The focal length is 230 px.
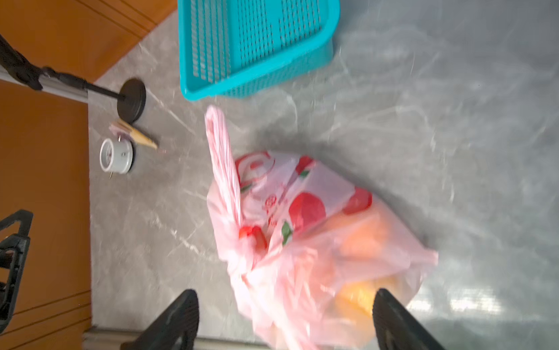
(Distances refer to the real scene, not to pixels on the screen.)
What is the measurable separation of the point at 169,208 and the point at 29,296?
46.5 centimetres

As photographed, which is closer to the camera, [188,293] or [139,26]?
[188,293]

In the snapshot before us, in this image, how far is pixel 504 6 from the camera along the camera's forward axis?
0.253m

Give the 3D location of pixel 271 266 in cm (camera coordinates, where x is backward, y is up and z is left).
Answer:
(-21.7, -8.2, 0.7)

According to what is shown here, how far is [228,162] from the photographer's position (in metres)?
0.256

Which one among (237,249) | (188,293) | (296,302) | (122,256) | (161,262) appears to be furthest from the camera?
(122,256)

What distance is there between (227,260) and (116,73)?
28.49 inches

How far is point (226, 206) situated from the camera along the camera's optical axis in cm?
26.4

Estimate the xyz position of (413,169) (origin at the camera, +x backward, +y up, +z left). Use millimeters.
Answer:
(-290, 6, -175)

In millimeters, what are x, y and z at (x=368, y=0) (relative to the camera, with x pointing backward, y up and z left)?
(-330, 244, -133)

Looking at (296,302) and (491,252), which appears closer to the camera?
(296,302)

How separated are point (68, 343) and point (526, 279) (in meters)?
1.011

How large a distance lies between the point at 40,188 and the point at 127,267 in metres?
0.354

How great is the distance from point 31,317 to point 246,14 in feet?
2.902

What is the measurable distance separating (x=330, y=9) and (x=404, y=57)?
0.130 meters

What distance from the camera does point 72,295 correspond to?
26.77 inches

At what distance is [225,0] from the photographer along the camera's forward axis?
456 mm

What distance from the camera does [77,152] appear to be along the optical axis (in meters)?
0.754

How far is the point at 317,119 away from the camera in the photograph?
0.360 meters

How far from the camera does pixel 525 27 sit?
0.243 m

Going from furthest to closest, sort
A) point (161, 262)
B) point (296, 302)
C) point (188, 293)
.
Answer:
point (161, 262) > point (296, 302) > point (188, 293)

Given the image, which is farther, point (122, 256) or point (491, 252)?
point (122, 256)

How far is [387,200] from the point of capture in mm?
303
